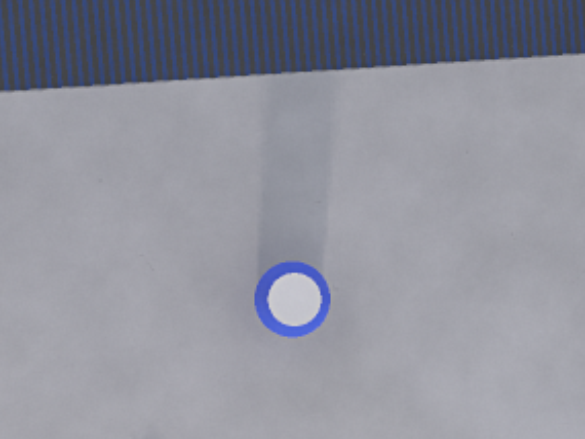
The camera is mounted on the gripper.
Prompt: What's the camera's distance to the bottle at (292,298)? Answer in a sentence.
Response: Measured from the camera, the bottle at (292,298) is 395mm away.

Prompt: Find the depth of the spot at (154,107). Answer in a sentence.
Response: In this image, the depth of the spot at (154,107) is roughly 528mm.

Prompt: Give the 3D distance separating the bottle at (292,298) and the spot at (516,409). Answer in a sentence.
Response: From the bottle at (292,298) to the spot at (516,409) it is 228mm.

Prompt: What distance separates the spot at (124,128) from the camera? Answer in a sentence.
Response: Measured from the camera, the spot at (124,128) is 526mm away.

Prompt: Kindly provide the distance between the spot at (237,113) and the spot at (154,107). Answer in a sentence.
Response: The estimated distance from the spot at (154,107) to the spot at (237,113) is 59mm.

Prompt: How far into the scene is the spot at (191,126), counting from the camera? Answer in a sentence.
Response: From where the picture was taken, the spot at (191,126) is about 528mm away.

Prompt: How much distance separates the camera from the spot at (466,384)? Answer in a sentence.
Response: The spot at (466,384) lies at roughly 513mm from the camera.

